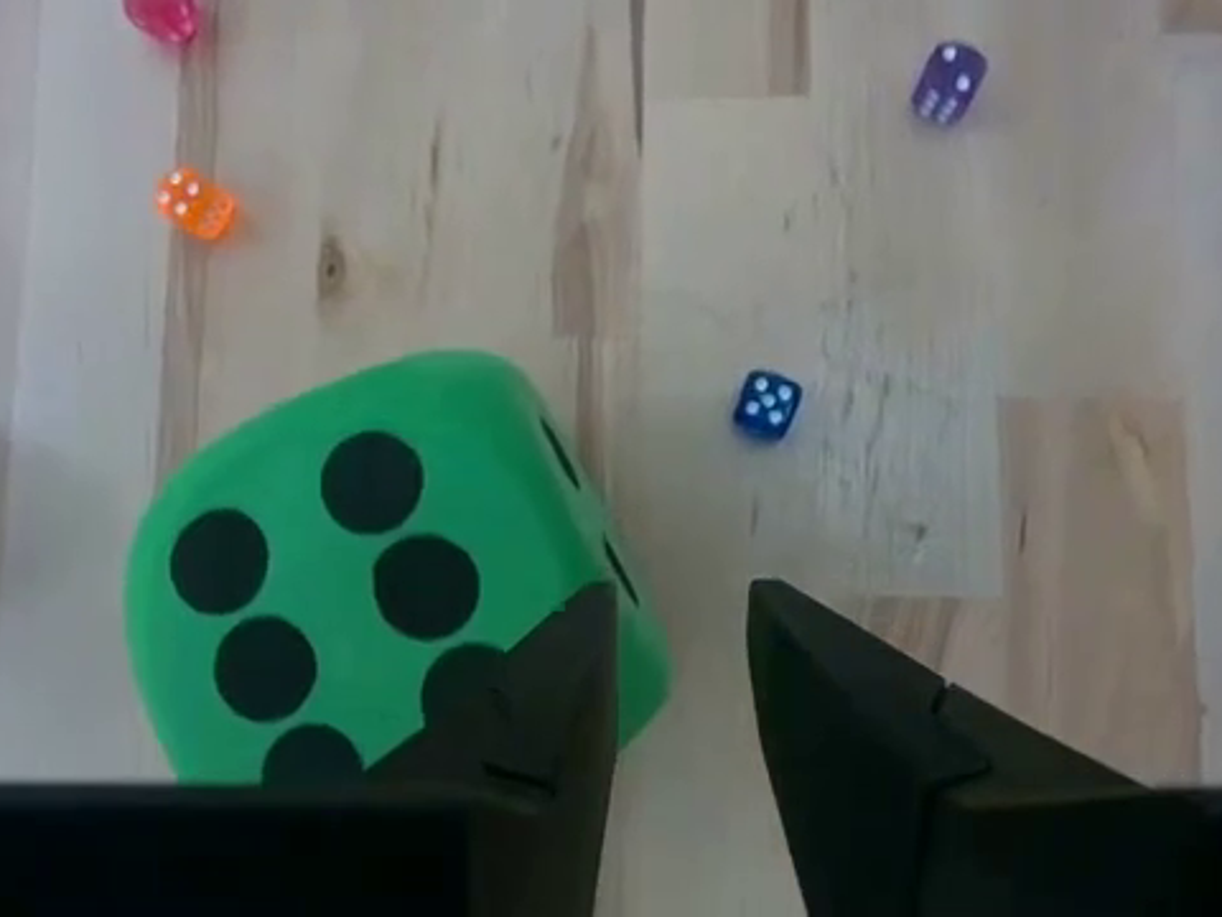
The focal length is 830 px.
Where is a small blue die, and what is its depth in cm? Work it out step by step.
Pixel: (767, 403)
Opposite edges: (757, 435), (777, 375)
Size in pixels = √((777 − 757)² + (435 − 375)²) = 63 px
Physical size ≈ 1.5 cm
Distance = focal length × physical size / size in pixels = 830 × 1.5 / 63 = 19.8 cm
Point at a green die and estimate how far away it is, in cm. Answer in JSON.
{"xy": [378, 533], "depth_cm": 13.2}
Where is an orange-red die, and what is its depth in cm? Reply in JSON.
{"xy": [194, 202], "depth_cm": 21.6}
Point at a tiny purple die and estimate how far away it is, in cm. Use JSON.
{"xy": [953, 72], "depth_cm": 19.7}
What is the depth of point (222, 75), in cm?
23.2
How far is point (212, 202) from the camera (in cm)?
22.0
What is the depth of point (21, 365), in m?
0.230
